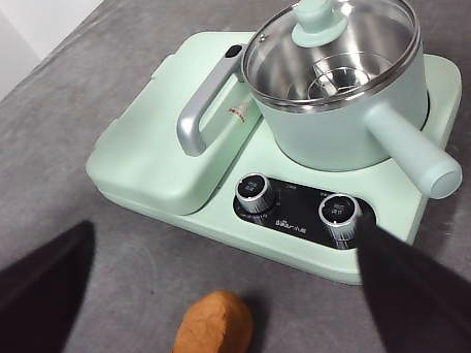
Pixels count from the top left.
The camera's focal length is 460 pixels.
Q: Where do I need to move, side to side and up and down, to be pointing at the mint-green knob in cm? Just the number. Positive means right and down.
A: 8, -1
